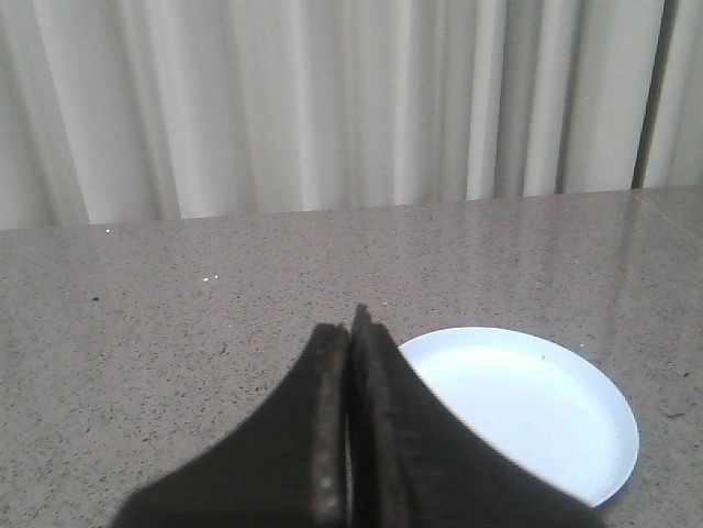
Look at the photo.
the spot at x=127, y=310 depth from viewpoint (centimetres)	55.8
depth order the spot at x=643, y=255 vs the spot at x=152, y=161 - farther	spot at x=152, y=161
the spot at x=337, y=208 z-depth (centimetres)	78.1
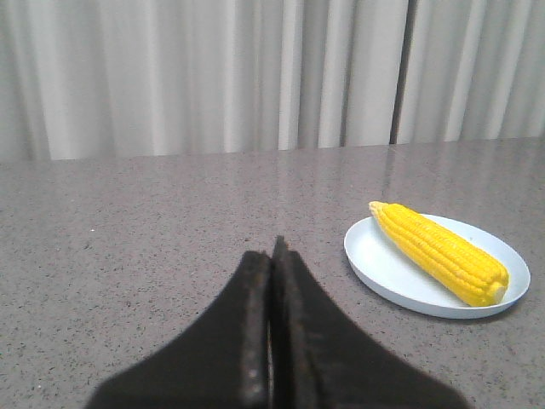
the spot at x=102, y=166 depth from viewpoint (centimetres)	72.1
depth order the spot at x=481, y=307 vs the spot at x=472, y=82 - farther	spot at x=472, y=82
the spot at x=384, y=143 z-depth (centimetres)	88.5
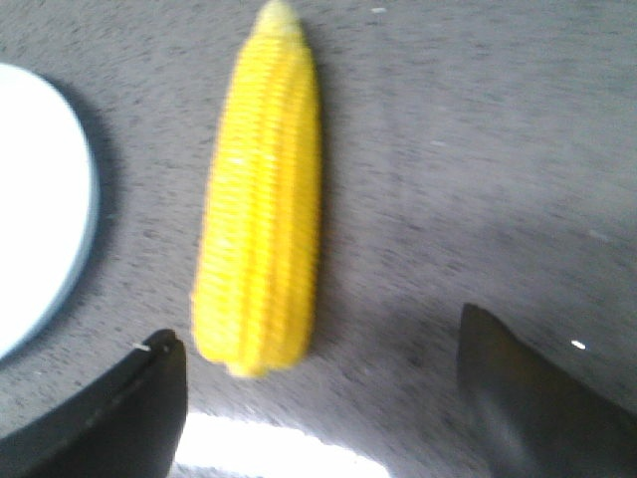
the spot at x=129, y=177 depth from viewpoint (centimetres)	27.6
the spot at x=591, y=200 z-depth (centimetres)	22.6
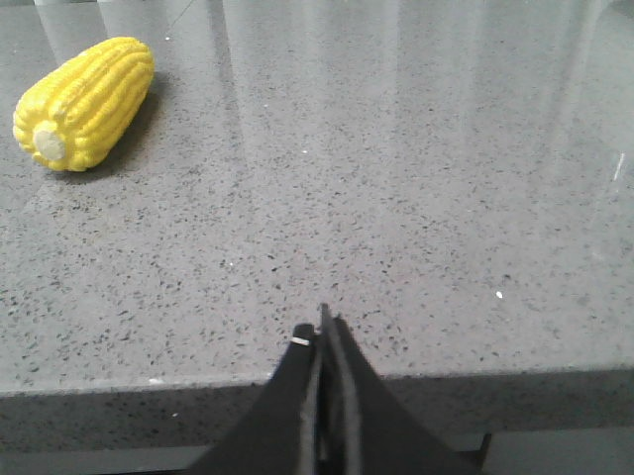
the spot at x=553, y=401 depth from viewpoint (centimetres)	17.0
the spot at x=127, y=169 z-depth (centimetres)	28.7
